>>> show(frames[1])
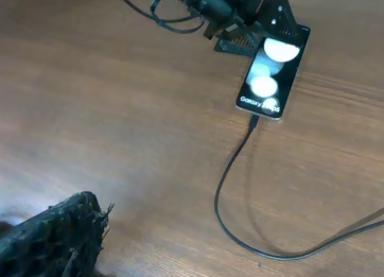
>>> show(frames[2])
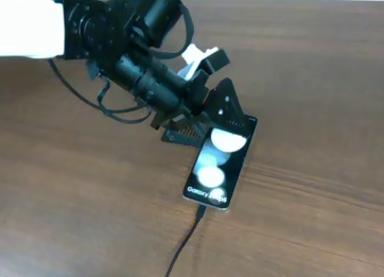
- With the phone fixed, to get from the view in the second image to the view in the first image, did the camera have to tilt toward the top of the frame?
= no
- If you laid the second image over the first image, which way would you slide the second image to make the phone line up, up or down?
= up
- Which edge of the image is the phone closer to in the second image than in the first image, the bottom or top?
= bottom
